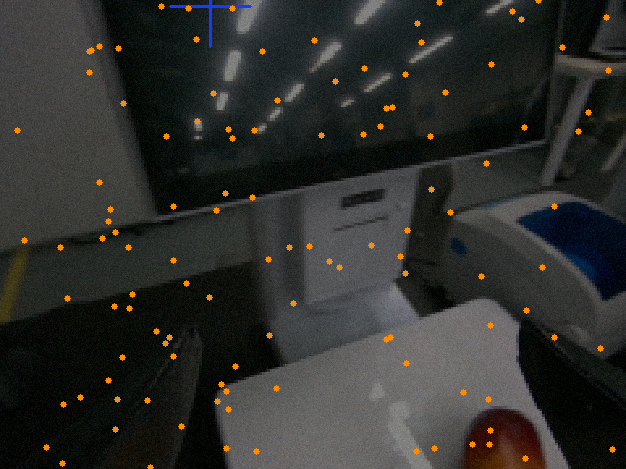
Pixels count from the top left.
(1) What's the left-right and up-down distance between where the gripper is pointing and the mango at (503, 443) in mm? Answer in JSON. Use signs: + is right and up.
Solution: {"right_mm": 133, "up_mm": -219}
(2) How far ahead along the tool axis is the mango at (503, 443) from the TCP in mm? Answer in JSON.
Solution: {"answer_mm": 105}
